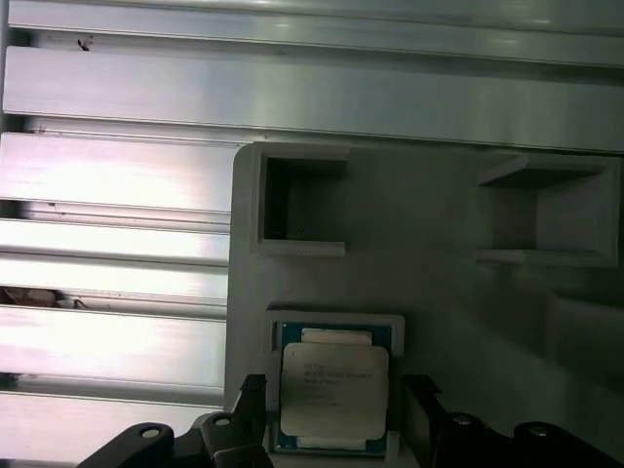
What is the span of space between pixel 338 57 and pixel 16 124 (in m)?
0.15

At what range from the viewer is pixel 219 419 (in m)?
0.11

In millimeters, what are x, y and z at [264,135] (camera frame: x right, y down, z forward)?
(-21, -48, 176)

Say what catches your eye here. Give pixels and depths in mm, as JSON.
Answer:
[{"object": "cpu", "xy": [333, 385], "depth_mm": 155}]

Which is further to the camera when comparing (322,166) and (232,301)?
(232,301)

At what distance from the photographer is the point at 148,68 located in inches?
6.92

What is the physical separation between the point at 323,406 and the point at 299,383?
1.3cm

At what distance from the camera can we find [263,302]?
0.17 m

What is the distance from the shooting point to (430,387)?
0.14 m

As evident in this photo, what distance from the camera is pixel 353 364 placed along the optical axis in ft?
0.51

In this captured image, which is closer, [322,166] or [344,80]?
[322,166]

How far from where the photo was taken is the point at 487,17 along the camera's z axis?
0.17m

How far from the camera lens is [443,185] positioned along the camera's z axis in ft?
0.55

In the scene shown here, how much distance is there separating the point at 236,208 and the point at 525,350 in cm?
14.2

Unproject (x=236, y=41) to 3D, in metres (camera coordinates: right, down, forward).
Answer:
(-0.034, -0.091, 0.176)

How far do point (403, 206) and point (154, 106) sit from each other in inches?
4.77

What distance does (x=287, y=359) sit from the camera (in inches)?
6.09
